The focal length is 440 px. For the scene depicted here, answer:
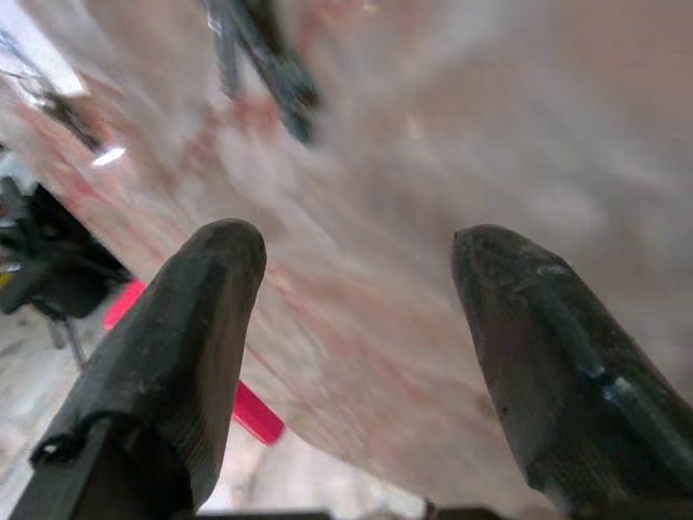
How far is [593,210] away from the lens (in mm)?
129

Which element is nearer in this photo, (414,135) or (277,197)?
(414,135)

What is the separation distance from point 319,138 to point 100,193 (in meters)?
0.319

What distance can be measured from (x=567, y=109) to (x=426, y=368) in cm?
18.7

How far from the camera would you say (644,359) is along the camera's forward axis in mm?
61

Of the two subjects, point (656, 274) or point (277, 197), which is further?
point (277, 197)

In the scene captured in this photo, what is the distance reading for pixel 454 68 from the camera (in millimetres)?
124

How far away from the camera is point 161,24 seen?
0.188 m

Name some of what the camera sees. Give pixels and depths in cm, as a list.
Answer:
- hanging keys [260,54]: 16.1 cm
- marble board [432,195]: 16.3 cm

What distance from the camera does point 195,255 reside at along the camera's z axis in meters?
0.075

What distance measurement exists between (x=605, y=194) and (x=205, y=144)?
19.4 cm

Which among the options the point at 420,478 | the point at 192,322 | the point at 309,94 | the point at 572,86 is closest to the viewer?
the point at 192,322

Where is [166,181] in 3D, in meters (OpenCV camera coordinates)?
(-0.123, -0.051, 0.301)

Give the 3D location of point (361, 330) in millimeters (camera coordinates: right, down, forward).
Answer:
(12, 50, 283)

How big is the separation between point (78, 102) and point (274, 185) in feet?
0.573

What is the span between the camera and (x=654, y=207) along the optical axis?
118 millimetres

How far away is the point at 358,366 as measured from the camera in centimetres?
32.9

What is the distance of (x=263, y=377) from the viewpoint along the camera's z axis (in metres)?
0.511
